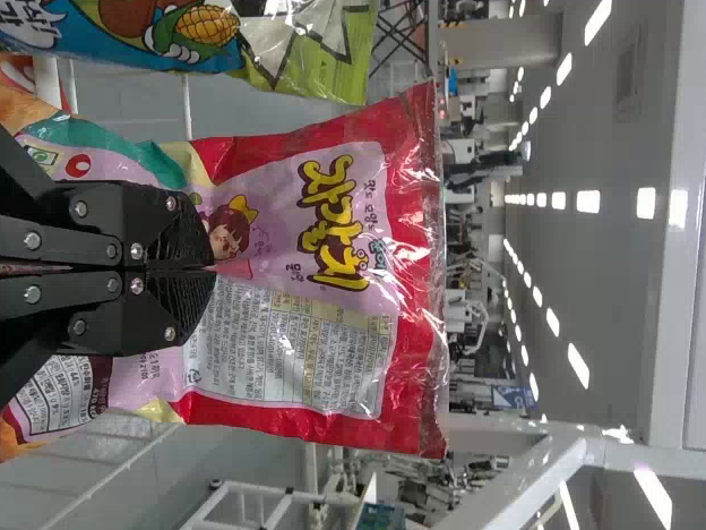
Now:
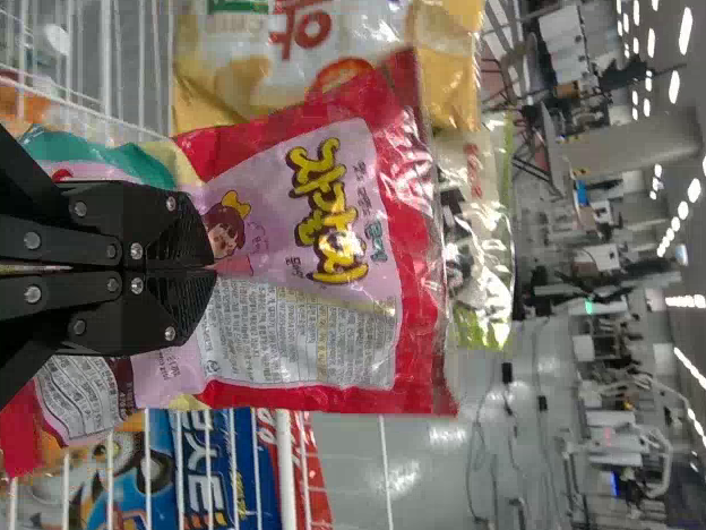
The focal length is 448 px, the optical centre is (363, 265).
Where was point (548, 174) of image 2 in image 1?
[424, 54]
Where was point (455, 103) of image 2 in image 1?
out of view
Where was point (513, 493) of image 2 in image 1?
hidden
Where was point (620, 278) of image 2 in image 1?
[474, 166]
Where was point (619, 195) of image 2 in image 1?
[484, 93]
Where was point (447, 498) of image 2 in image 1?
hidden
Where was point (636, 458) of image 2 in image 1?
[461, 325]
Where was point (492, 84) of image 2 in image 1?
out of view
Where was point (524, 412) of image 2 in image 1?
hidden
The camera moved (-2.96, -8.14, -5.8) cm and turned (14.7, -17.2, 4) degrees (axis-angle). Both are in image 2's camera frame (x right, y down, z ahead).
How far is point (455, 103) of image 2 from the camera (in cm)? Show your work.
In image 1: out of view, so can't triangulate
Estimated depth ≈ 29.9 cm
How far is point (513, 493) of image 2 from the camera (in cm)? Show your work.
In image 1: hidden, so can't triangulate
Estimated depth ≈ 352.1 cm
